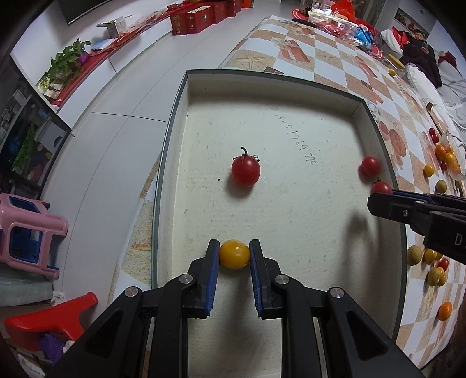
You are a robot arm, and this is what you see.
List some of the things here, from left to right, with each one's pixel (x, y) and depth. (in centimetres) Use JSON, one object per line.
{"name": "red cherry tomato", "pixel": [245, 169], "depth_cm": 12.7}
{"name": "white shallow box", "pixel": [307, 209], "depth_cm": 14.1}
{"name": "red cherry tomato", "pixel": [370, 167], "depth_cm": 14.5}

